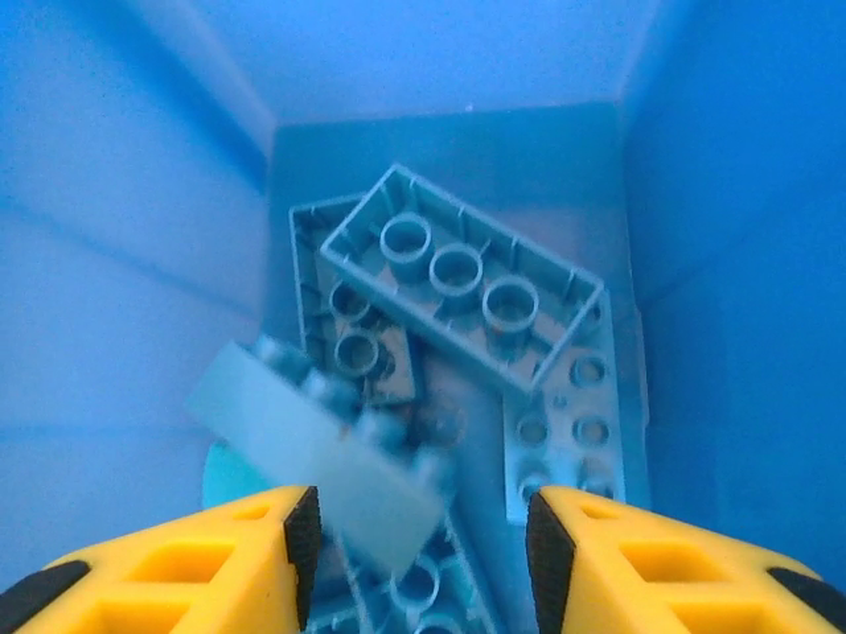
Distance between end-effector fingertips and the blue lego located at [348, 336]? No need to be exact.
Roughly 3in
